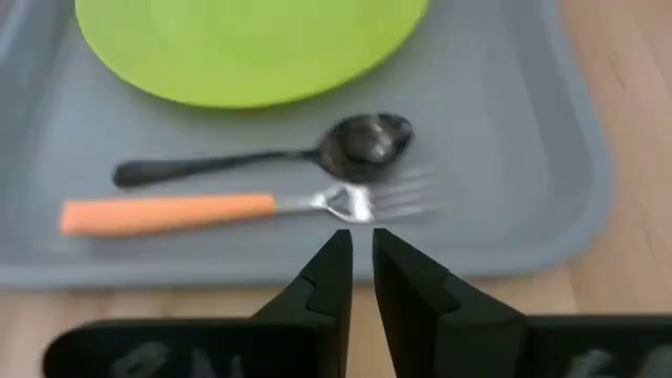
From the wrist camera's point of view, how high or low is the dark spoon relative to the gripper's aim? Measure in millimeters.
up by 12 millimetres
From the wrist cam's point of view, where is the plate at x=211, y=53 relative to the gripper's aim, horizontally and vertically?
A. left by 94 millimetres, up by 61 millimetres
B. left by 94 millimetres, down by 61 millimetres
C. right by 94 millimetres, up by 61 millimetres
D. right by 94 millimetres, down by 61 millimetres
A
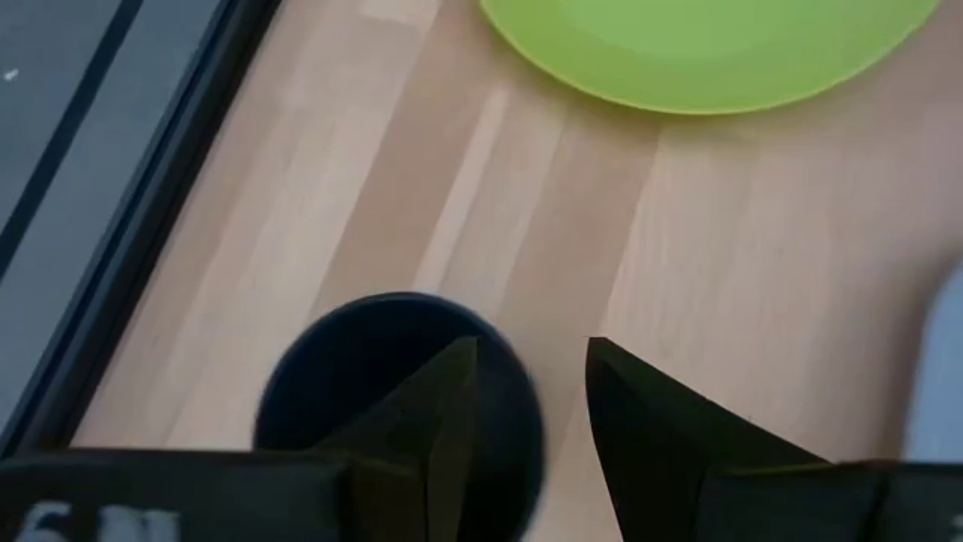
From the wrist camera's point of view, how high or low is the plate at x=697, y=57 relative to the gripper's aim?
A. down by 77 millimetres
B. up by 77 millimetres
B
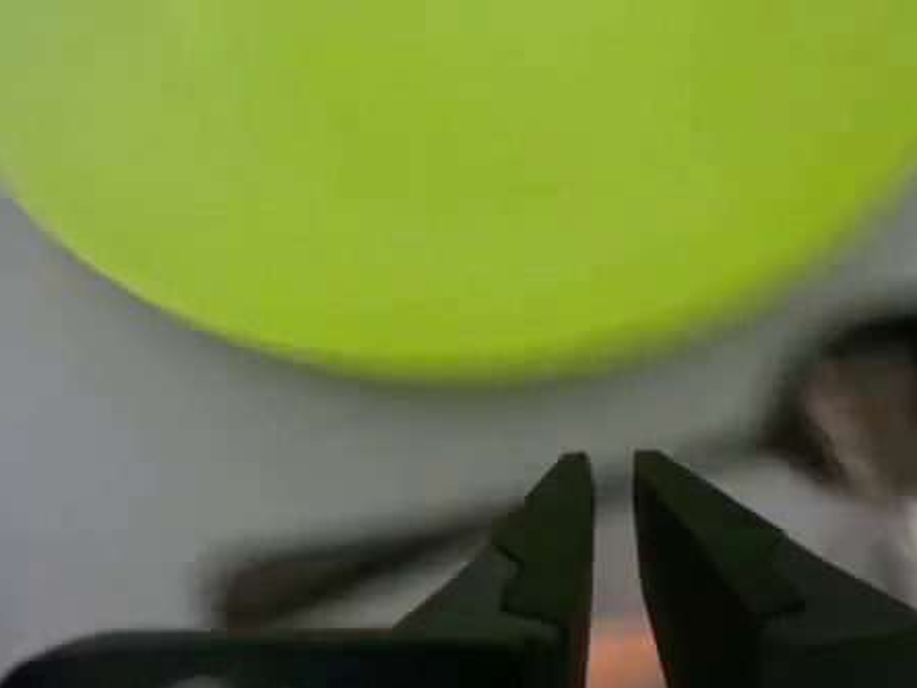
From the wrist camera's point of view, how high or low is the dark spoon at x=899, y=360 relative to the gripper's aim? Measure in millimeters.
up by 9 millimetres
